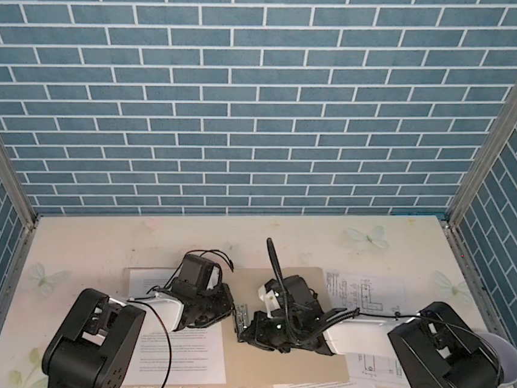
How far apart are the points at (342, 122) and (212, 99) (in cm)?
31.2
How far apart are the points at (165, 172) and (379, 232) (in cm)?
60.2
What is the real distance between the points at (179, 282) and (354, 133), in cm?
57.1
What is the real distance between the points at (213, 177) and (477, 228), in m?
0.713
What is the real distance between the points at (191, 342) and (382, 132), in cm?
67.5
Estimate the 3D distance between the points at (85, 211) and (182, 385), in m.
0.623
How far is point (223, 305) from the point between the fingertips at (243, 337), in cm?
9.7
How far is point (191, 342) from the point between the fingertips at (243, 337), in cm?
11.4
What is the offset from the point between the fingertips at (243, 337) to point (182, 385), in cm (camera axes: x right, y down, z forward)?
-12.8, 9.0, -6.0
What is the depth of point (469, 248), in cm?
123.1
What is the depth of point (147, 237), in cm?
120.5
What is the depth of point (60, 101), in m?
1.013
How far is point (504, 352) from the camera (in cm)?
90.7
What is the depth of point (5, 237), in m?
1.172
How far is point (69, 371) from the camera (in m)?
0.559
